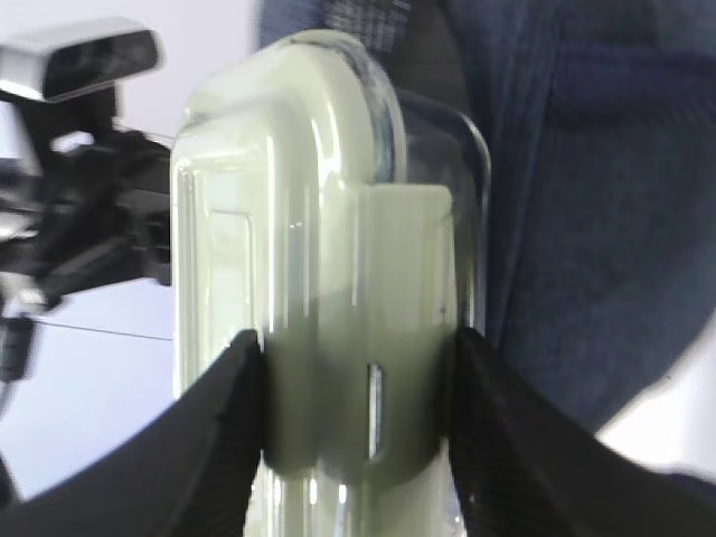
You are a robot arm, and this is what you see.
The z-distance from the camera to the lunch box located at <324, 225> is 0.095 metres.
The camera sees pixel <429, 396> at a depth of 0.099 metres.
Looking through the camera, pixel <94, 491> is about 0.065 metres away.
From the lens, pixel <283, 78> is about 0.109 metres away.
